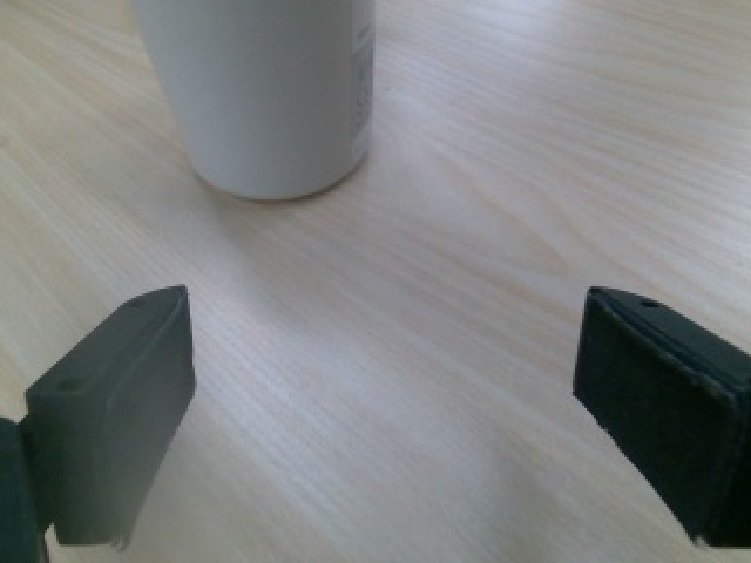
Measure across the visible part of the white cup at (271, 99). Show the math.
Actual size ≈ 6.3 cm
Endpoints: (167, 99), (369, 99)
Apparent size = 369 - 167 = 202 px
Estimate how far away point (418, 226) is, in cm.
17.3
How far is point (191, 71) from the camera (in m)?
0.141
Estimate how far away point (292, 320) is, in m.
0.153
